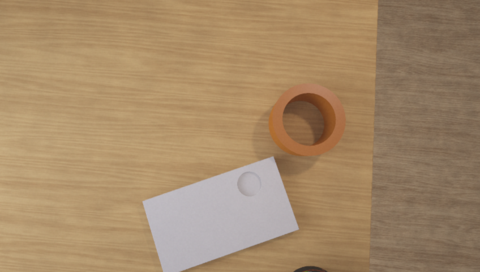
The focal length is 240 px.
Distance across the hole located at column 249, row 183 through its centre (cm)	3.7 cm
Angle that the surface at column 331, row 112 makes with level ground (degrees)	89°
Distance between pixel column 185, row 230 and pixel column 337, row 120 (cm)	27.3 cm
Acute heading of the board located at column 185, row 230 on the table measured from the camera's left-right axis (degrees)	19°
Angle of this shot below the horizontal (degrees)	85°
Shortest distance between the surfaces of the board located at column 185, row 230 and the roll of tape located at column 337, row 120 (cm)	1.8 cm
